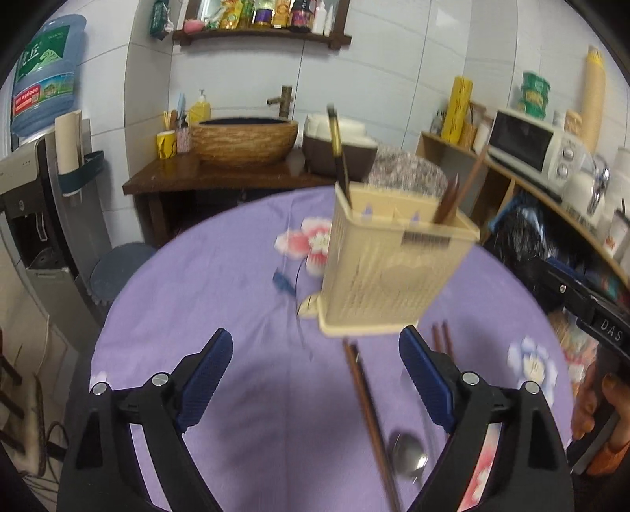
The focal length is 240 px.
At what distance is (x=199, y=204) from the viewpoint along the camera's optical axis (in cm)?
103.1

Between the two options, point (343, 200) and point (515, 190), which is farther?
point (515, 190)

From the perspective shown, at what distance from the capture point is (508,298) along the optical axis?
373 millimetres

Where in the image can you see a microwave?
[532,148]

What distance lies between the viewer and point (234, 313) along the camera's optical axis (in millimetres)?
276

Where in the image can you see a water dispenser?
[39, 130]

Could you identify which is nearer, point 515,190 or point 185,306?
point 185,306

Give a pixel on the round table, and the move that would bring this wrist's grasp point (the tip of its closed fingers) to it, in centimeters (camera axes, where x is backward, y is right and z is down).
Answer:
(221, 284), offset (-17.7, -12.7, -0.8)

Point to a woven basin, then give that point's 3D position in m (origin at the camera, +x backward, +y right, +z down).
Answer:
(244, 138), at (-0.607, -0.204, -0.362)

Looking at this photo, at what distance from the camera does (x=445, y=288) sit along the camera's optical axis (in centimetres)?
36.9

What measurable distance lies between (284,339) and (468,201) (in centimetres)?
120.6

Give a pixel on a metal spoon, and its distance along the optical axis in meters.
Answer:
(408,459), 0.153 meters

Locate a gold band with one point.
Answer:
(338, 150)

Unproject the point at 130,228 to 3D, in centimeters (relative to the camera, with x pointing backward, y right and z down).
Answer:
(-71.1, -69.8, -13.5)

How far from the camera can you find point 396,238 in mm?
189

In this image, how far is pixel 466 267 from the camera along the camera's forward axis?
1.405 ft

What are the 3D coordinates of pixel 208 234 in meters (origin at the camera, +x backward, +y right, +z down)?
(-0.387, -0.184, -0.051)

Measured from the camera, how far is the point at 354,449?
173 millimetres

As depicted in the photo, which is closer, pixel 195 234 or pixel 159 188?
pixel 195 234

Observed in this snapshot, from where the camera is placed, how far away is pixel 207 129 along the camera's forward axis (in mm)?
583

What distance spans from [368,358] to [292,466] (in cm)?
14.6

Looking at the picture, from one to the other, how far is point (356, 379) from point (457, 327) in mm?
186

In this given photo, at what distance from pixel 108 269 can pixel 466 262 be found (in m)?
1.038
